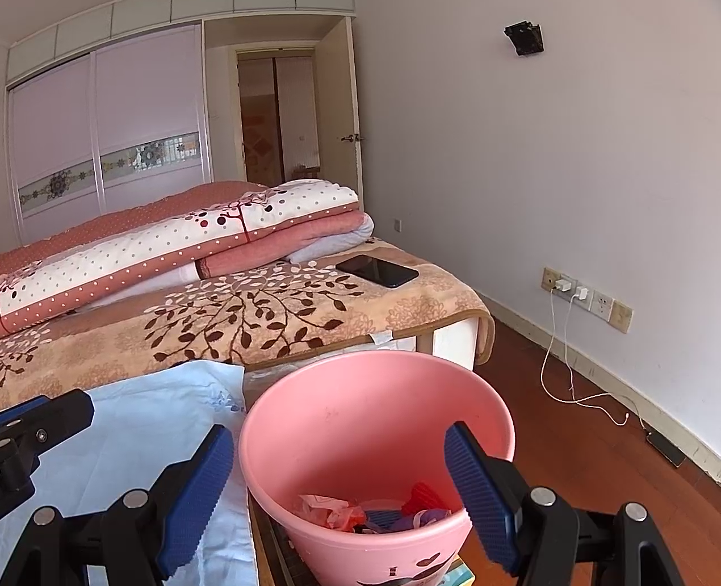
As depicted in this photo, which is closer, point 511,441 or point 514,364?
point 511,441

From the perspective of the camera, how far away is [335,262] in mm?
710

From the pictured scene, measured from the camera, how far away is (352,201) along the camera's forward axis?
714 millimetres

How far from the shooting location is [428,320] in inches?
21.18

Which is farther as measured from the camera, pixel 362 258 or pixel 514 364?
pixel 514 364

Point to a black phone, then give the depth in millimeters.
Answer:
(377, 271), 627 millimeters

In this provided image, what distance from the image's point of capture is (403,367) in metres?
0.356

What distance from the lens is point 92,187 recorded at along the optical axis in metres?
1.982

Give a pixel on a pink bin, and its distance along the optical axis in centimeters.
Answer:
(378, 407), 37.3 centimeters

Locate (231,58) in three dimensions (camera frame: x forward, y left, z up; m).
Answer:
(2.529, 1.114, 2.206)

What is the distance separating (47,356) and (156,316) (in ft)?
0.742

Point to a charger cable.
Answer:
[571,373]

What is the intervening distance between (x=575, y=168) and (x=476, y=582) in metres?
1.262

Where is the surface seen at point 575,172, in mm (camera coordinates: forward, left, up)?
(1023, -762, 451)

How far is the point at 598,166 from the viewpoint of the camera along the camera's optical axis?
930 mm

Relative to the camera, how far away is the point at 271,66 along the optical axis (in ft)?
9.741

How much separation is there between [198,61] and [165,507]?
2873mm

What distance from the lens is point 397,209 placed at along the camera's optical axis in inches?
91.34

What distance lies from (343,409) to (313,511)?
0.385 ft
